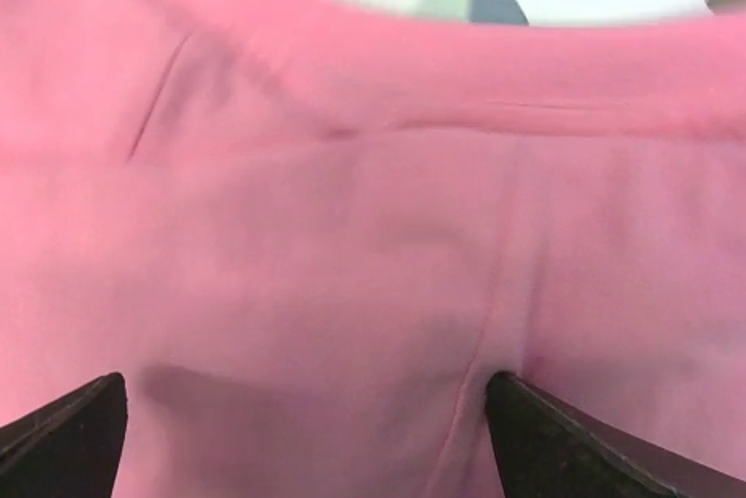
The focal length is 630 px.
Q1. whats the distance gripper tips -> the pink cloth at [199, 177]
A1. 2.3 inches

